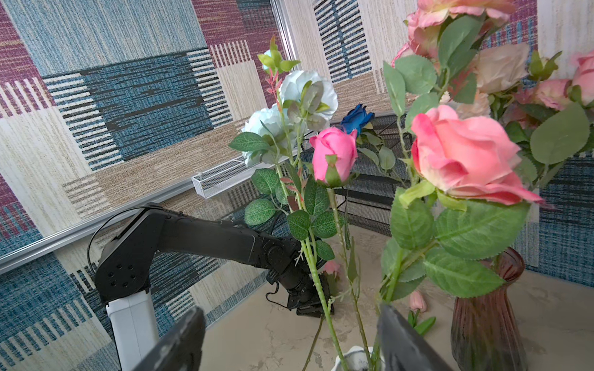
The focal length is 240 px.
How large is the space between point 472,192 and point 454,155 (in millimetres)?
28

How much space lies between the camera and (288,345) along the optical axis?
0.599 meters

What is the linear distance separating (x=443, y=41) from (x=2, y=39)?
0.798 meters

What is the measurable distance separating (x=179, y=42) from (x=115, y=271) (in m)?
0.599

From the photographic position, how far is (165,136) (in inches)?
26.97

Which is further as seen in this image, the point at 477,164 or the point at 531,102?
the point at 531,102

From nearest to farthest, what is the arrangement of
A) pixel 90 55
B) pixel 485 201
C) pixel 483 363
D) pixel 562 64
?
pixel 485 201, pixel 483 363, pixel 562 64, pixel 90 55

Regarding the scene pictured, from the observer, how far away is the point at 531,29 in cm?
44.4

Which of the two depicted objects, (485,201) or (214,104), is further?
(214,104)

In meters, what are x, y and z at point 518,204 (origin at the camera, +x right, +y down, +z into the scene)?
(0.151, 0.012, 0.171)

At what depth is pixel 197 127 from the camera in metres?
0.733

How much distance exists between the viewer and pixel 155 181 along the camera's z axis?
68.0 cm

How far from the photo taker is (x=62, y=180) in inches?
22.11

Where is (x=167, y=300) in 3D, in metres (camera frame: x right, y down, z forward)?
(-0.391, 0.323, 0.732)

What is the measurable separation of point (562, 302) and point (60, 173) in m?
1.107

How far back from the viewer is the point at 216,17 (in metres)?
0.738

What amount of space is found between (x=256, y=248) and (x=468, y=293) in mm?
356

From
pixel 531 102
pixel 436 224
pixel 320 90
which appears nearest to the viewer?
pixel 436 224

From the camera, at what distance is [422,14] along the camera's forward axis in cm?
24.3

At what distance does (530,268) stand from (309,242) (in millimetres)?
646

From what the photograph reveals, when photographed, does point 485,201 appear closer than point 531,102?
Yes

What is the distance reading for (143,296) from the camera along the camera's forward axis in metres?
0.381

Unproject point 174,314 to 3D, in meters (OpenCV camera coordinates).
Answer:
(-0.378, 0.368, 0.746)
